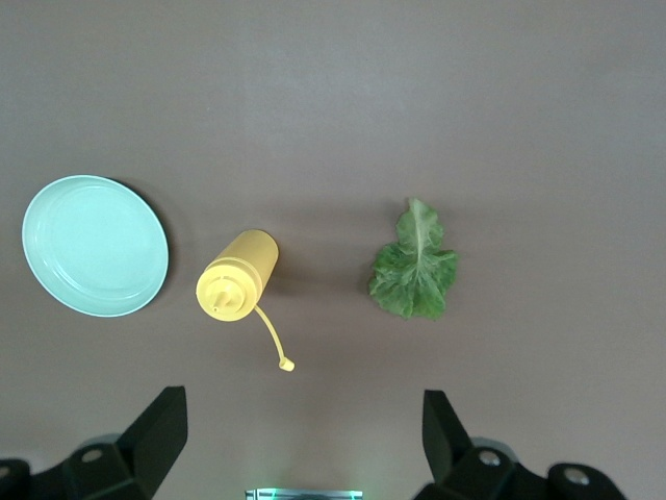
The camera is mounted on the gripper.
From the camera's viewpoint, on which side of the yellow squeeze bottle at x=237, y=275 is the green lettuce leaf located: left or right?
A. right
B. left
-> A. right
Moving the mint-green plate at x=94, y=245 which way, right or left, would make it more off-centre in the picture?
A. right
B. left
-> B. left
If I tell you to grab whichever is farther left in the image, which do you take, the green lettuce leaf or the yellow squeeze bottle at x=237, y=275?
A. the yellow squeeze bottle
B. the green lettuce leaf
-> A. the yellow squeeze bottle
